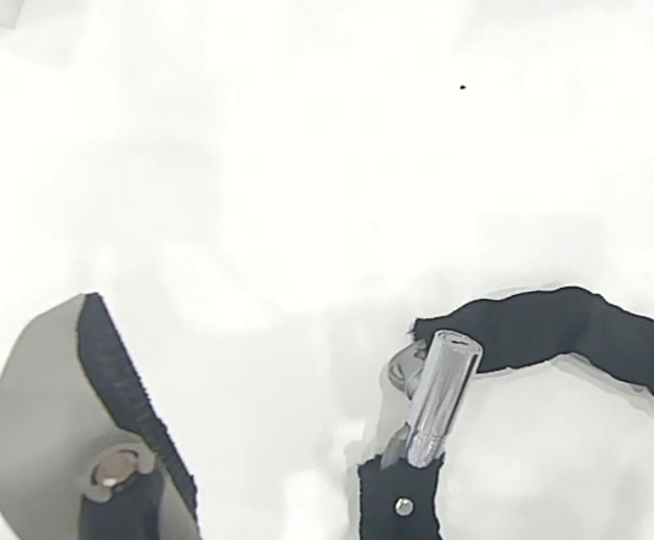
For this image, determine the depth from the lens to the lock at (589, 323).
0.236 m
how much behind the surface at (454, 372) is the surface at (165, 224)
0.044 m
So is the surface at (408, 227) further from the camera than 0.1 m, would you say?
yep
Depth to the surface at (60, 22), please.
0.258 m
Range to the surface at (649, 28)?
0.282 m
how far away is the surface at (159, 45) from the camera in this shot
0.260 m
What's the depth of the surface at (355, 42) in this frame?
0.268 m
